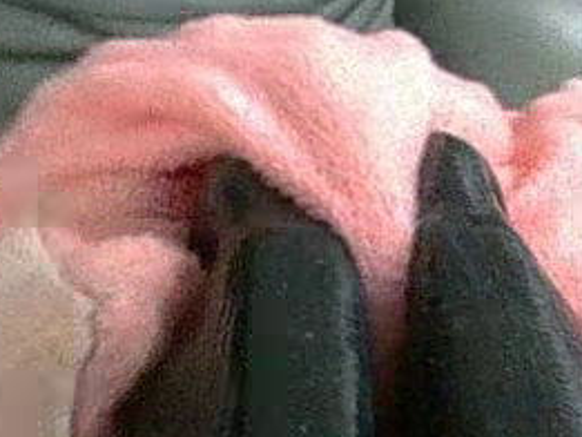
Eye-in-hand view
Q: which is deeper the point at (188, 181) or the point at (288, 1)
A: The point at (288, 1) is more distant.
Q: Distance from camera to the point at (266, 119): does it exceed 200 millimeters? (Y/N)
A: N
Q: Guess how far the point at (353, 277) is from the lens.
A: The point at (353, 277) sits about 75 millimeters away.
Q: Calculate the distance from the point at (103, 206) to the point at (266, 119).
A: Roughly 21 millimeters in a straight line.
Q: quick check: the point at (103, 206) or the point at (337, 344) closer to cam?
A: The point at (337, 344) is closer.
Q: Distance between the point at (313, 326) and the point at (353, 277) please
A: About 8 millimeters apart.
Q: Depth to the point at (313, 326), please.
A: Close to 68 millimeters.
